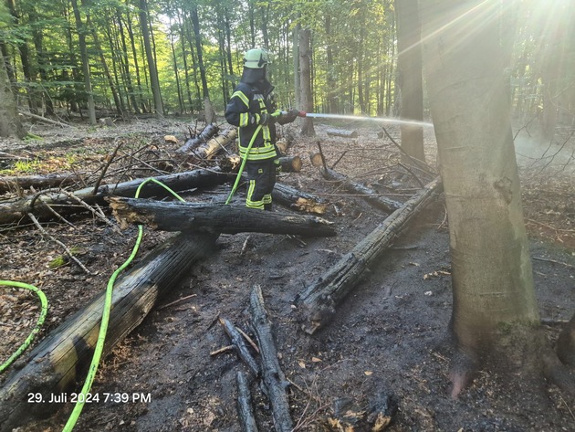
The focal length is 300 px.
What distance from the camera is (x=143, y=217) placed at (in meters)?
3.37

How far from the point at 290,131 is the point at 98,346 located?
10.4 metres

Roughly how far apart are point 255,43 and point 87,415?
102ft

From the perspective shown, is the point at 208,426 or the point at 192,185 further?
the point at 192,185

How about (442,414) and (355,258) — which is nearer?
(442,414)

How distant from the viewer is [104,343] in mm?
2416

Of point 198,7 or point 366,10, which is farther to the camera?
point 198,7

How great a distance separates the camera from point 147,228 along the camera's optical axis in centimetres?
469

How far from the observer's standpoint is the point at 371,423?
71.2 inches

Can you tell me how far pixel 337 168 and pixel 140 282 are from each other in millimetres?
5933

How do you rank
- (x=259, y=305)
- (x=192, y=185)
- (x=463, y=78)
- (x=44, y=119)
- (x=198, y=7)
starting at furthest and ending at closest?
(x=198, y=7), (x=44, y=119), (x=192, y=185), (x=259, y=305), (x=463, y=78)

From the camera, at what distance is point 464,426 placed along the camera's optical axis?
1.79 metres

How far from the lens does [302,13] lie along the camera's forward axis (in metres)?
9.71

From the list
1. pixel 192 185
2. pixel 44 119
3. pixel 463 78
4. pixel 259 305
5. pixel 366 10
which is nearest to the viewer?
pixel 463 78

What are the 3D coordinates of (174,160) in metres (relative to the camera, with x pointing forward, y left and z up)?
(6.99, 2.63, 1.30)

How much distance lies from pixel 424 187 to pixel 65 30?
903 inches

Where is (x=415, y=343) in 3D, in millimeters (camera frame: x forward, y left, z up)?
(2404, -1027, -1024)

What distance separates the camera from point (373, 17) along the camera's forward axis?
1174 cm

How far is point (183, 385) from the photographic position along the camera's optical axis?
2258 millimetres

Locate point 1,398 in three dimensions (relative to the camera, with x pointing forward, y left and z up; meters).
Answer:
(1.83, 1.74, -1.11)

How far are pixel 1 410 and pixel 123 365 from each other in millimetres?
746

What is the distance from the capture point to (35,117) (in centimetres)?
1255

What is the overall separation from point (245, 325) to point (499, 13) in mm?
2881
